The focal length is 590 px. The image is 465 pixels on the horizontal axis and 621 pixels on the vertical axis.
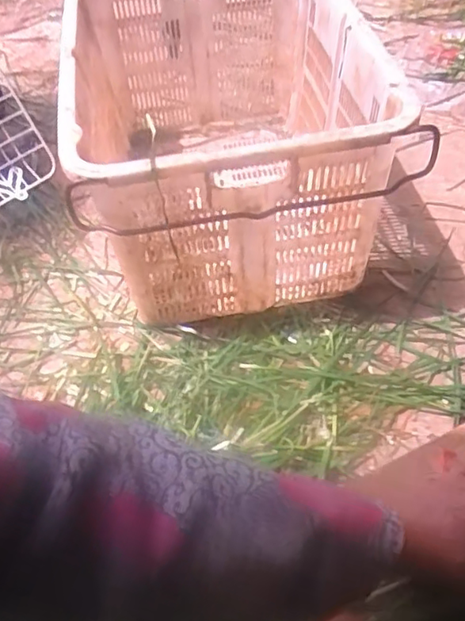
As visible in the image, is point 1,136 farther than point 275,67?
No

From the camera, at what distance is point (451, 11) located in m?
1.842

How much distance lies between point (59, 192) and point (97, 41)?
0.345m

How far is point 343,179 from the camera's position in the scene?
84.5 cm

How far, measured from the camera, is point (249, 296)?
100.7 centimetres

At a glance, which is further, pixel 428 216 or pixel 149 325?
pixel 428 216

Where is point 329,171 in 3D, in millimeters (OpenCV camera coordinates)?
(133, -190, 806)

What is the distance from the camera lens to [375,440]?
89.6cm

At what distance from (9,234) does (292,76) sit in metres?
0.731

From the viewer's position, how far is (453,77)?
5.222 ft

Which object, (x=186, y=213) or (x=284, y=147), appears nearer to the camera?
(x=284, y=147)

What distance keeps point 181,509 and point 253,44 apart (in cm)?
139.7

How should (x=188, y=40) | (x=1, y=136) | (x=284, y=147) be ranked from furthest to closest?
(x=188, y=40), (x=1, y=136), (x=284, y=147)

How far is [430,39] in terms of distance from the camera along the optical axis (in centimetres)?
173.2

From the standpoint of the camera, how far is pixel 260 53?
1477mm

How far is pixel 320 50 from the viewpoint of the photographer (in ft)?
3.868

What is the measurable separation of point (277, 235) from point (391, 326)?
292 mm

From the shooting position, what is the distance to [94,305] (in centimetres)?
110.8

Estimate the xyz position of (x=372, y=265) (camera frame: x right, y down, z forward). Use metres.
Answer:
(0.271, -0.087, 1.139)

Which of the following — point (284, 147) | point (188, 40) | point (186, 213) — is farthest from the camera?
point (188, 40)

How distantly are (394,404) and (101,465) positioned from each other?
0.684 metres

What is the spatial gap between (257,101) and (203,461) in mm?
1329

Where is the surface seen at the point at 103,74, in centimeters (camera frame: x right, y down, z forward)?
(-28.4, -51.8, 129.0)
